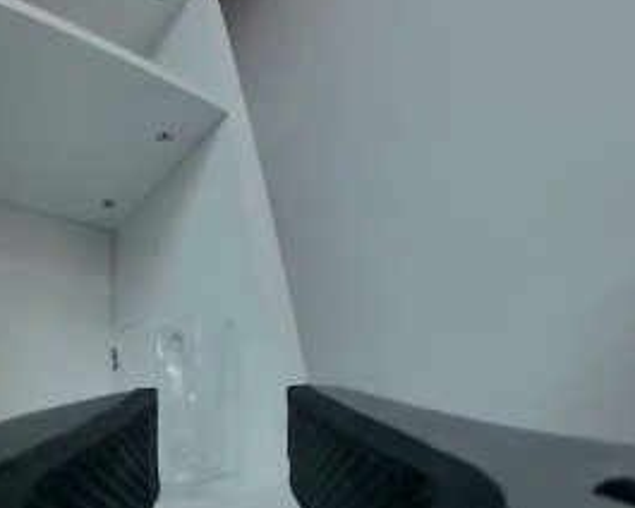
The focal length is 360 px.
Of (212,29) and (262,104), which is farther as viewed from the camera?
(262,104)

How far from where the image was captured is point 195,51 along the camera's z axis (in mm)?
383

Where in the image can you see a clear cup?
(195, 401)

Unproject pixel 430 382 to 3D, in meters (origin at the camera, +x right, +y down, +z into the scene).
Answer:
(0.162, 0.180, 0.514)

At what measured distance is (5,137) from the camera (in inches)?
9.28

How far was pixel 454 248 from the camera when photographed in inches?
20.85

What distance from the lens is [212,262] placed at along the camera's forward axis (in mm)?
284

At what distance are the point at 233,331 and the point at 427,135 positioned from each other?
473mm

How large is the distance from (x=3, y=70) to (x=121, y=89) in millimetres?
96

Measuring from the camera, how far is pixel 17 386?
0.268 metres

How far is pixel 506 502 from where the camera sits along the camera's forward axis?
0.050 m

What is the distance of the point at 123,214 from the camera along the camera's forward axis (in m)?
0.392

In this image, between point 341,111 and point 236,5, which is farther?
point 236,5

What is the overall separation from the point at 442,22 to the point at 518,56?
16.2cm

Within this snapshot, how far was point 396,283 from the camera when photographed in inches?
22.48

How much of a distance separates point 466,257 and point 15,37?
565 mm

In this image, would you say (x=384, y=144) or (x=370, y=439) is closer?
(x=370, y=439)

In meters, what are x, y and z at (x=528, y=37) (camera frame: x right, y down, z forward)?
(0.343, -0.319, 0.492)
